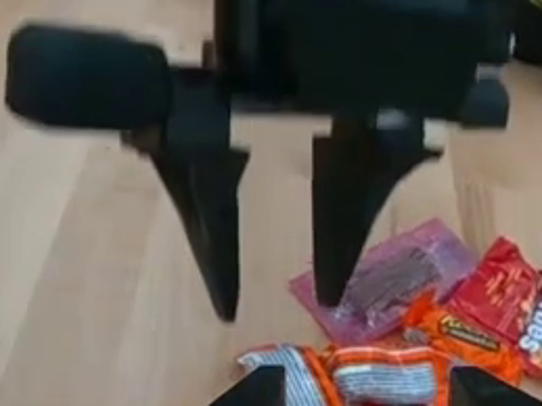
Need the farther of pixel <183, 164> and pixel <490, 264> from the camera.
Pixel <490, 264>.

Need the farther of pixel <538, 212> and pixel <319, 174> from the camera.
Pixel <538, 212>.

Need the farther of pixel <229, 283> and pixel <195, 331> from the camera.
Pixel <195, 331>.

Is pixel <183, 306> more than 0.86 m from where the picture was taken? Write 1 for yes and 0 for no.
0

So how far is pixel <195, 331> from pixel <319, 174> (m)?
0.104 m.

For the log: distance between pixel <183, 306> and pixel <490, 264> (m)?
0.181 m.

